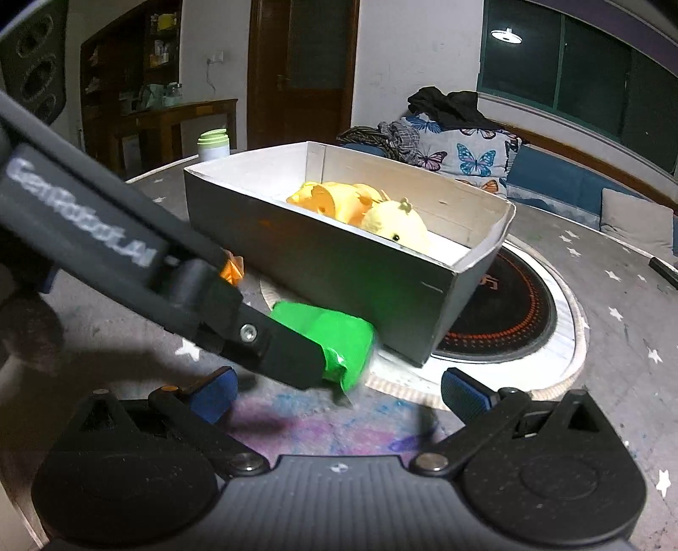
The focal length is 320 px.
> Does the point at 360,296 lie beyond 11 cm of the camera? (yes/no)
yes
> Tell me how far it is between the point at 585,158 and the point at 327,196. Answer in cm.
about 214.7 cm
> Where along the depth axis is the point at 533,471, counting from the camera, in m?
about 0.046 m
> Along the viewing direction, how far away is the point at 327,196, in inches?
about 10.2 in
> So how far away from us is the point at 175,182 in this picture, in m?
about 0.457 m
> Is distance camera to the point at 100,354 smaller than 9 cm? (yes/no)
no
